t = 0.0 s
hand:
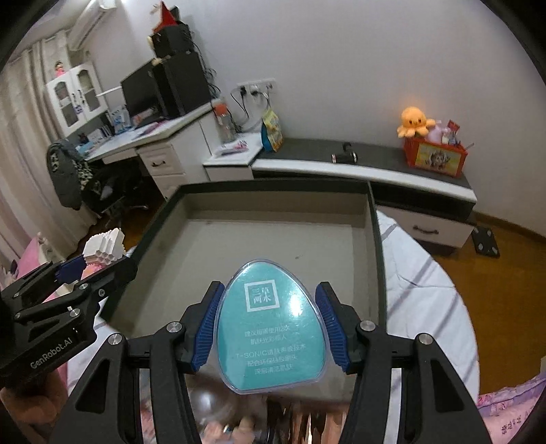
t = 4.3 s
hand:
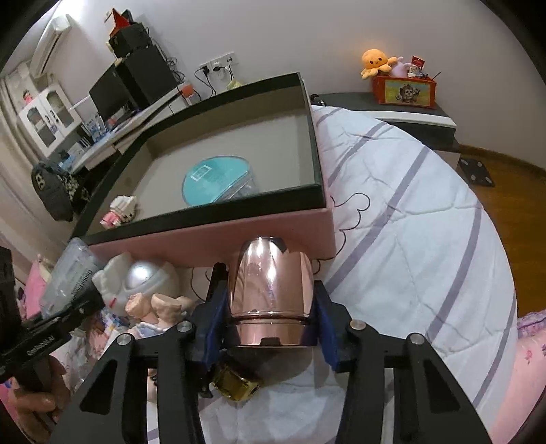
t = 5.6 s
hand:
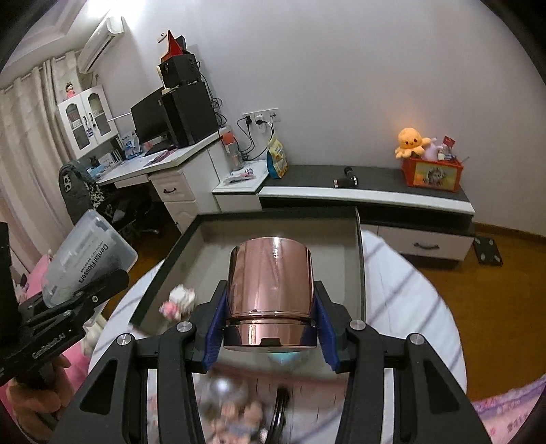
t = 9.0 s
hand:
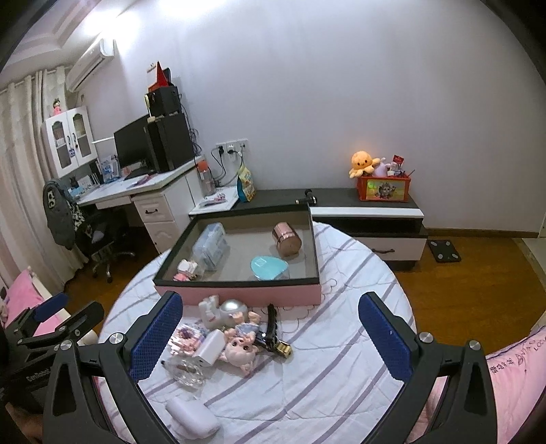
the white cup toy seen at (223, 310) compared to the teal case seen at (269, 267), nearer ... The white cup toy.
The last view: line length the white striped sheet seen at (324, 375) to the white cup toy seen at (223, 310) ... 0.164 metres.
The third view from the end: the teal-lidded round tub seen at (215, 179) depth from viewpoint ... 0.145 metres.
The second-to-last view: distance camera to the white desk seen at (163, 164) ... 0.985 metres.
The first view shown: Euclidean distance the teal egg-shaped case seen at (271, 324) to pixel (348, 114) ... 1.199 metres.
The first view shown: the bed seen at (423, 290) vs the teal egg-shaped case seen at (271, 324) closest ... The teal egg-shaped case.
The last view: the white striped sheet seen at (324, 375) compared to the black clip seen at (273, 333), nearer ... The white striped sheet.
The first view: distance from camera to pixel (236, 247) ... 0.268 metres.
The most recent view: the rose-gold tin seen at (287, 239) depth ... 0.387 metres.
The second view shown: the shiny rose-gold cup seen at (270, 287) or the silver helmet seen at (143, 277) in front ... The shiny rose-gold cup.
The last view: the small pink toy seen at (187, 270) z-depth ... 0.375 metres.
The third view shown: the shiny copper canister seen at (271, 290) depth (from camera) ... 0.089 metres.
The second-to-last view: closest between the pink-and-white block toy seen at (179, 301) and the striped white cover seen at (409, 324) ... The striped white cover.
